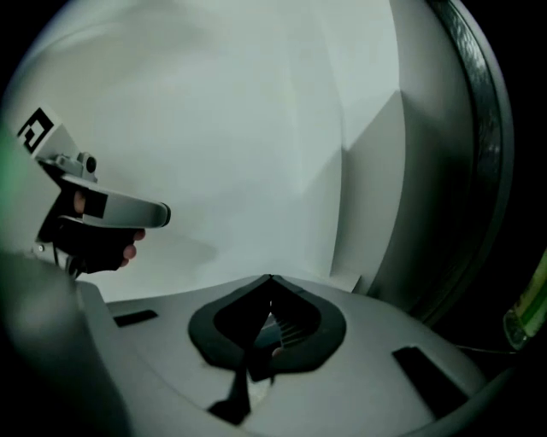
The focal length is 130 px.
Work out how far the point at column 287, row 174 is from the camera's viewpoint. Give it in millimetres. 402 millimetres
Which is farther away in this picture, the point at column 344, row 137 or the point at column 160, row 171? the point at column 344, row 137
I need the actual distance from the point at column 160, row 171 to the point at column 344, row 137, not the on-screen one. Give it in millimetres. 482 millimetres
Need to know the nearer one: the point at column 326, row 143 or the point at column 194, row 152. the point at column 194, row 152
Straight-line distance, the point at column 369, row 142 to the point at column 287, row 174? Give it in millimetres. 272 millimetres
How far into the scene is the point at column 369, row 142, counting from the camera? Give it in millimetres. 295 millimetres
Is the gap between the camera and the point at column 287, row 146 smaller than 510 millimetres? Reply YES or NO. YES
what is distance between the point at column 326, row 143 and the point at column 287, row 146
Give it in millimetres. 121 millimetres
